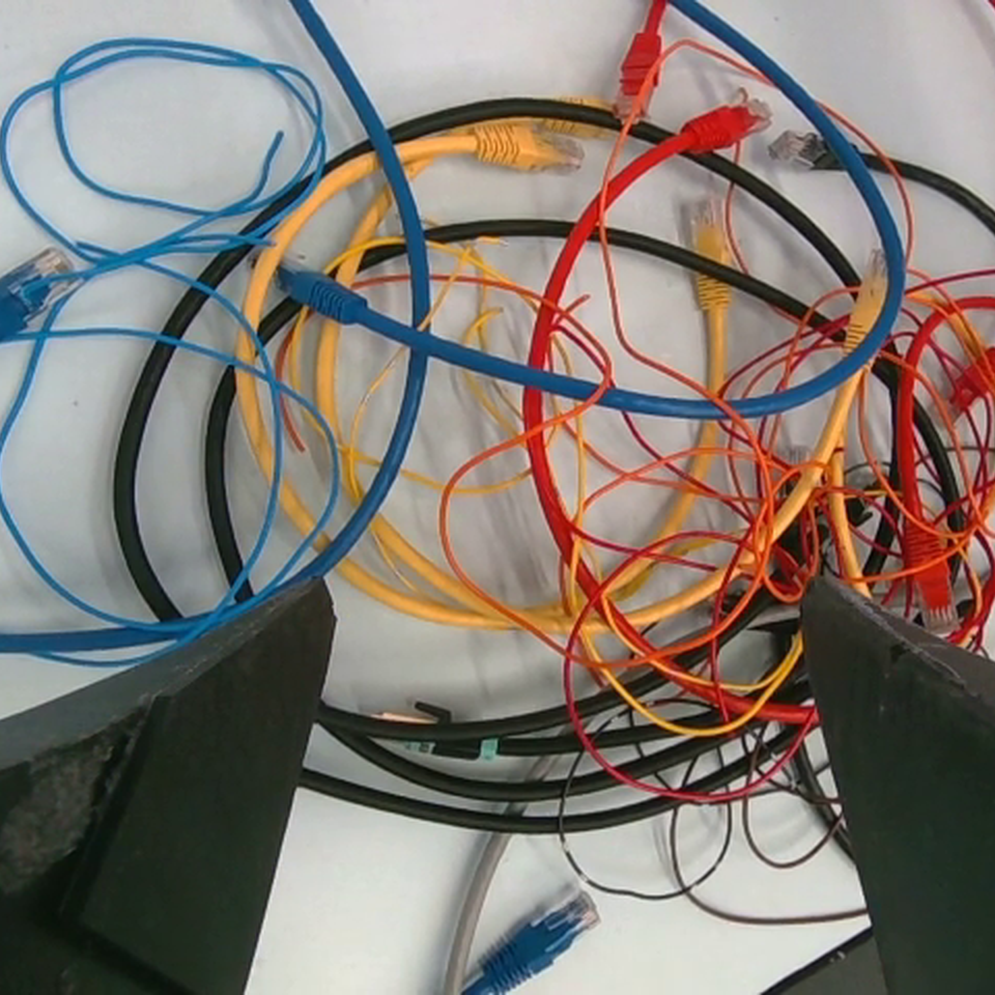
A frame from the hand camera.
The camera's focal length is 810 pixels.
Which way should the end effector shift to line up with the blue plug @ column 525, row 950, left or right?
With respect to the fingers, the blue plug @ column 525, row 950 is located on the left.

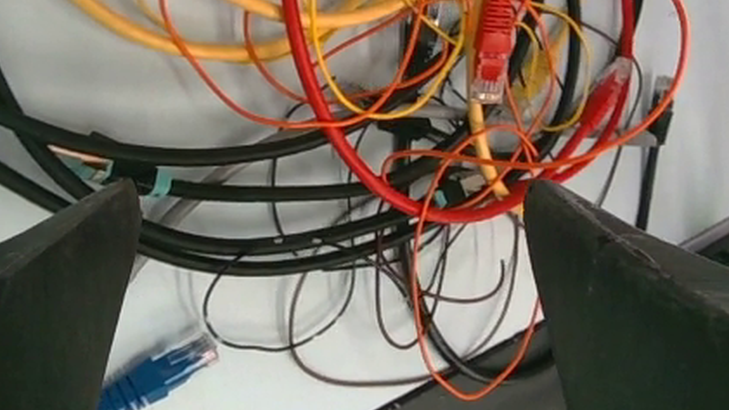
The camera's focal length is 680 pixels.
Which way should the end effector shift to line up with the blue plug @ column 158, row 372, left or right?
With respect to the fingers, the blue plug @ column 158, row 372 is located on the left.

